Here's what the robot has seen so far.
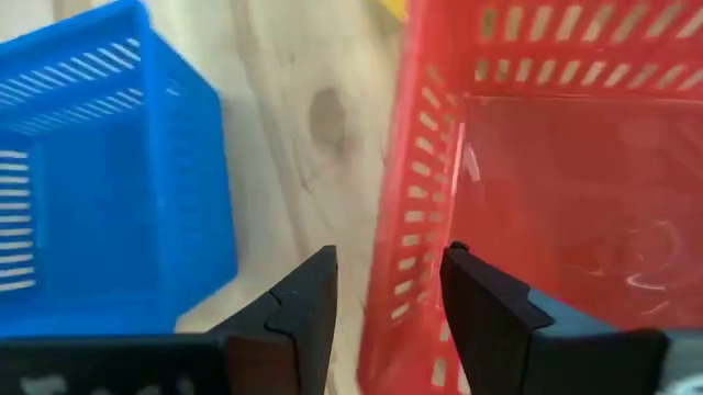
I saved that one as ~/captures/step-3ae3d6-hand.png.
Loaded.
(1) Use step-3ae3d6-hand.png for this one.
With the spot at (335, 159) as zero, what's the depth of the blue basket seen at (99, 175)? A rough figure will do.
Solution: About 31 mm further away.
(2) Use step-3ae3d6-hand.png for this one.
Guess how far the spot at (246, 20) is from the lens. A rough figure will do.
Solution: It's roughly 167 mm from the lens.
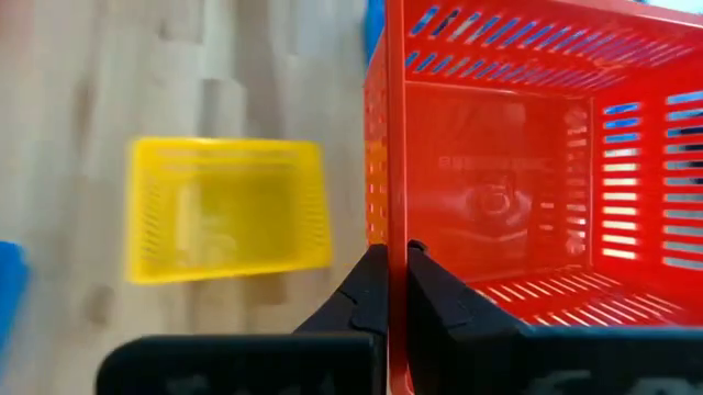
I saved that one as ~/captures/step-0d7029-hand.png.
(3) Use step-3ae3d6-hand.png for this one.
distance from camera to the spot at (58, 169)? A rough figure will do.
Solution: It's 190 mm away.
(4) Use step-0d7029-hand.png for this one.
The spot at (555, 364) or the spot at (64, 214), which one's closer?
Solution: I'd say the spot at (555, 364).
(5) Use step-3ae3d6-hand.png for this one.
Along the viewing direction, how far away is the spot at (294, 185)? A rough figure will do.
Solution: Approximately 154 mm.
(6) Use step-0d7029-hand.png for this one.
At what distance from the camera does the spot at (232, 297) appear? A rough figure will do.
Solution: That's 320 mm.
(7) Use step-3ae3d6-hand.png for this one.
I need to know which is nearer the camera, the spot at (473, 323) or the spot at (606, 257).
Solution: The spot at (473, 323) is in front.
